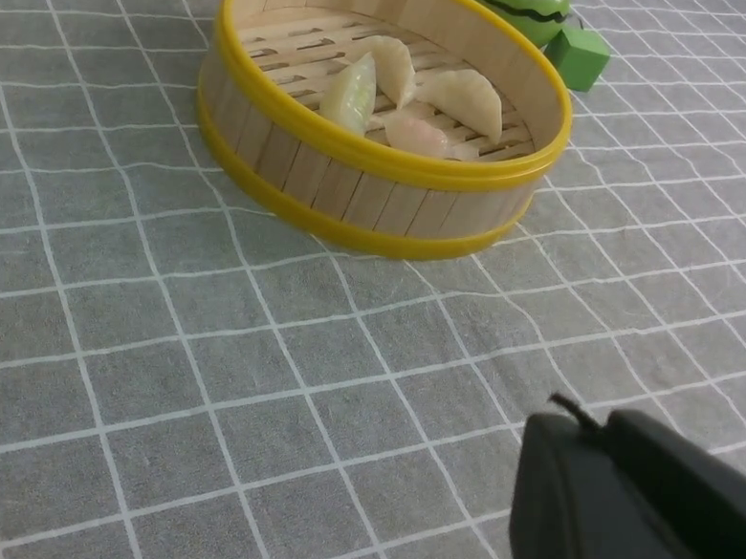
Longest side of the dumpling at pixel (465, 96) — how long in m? 0.050 metres
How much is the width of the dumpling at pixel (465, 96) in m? 0.031 metres
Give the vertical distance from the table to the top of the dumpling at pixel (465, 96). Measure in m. 0.069 metres
